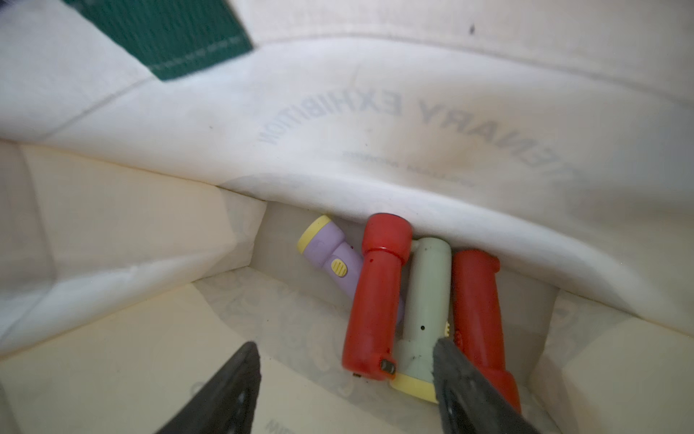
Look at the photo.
(1) If you measured straight from the lilac flashlight at x=330, y=256 to the point at x=418, y=132 with a ruler, what would you get (cm)?
Solution: 15.7
(2) Which one is closer to the lens, the lilac flashlight at x=330, y=256 or the point at x=520, y=70, in this image?
Solution: point at x=520, y=70
(3) What's the straight distance from the point at x=141, y=129 over to the point at x=487, y=243 (cm)?
Solution: 22.5
(4) please estimate depth for the point at x=585, y=120
Report lengths in cm.
Solution: 6.6
(5) Looking at this photo, is the point at x=487, y=243 or the point at x=418, y=132 farther from where the picture was taken?
Solution: point at x=487, y=243
(6) Tell me: the point at x=141, y=129 or the point at x=255, y=132, which is nearer the camera?
Solution: point at x=141, y=129
(7) How far away from the viewer does the point at x=249, y=122 sit (cm)?
Solution: 12.5
(8) What's the length of the vector from the point at x=520, y=70 to the point at x=255, y=132 (cm)?
Solution: 12.1
